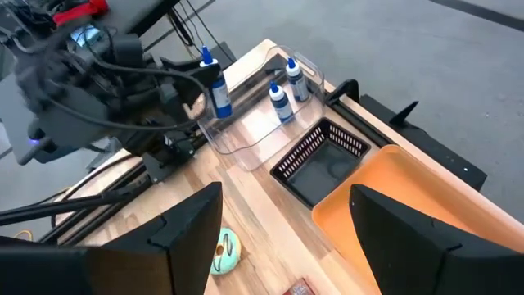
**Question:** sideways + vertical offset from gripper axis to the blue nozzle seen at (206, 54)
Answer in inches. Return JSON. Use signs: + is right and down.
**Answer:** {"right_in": -3.8, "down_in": -1.9}

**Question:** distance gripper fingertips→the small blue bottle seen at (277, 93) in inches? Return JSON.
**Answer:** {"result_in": 17.3}

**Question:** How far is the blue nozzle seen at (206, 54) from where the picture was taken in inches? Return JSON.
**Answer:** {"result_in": 15.9}

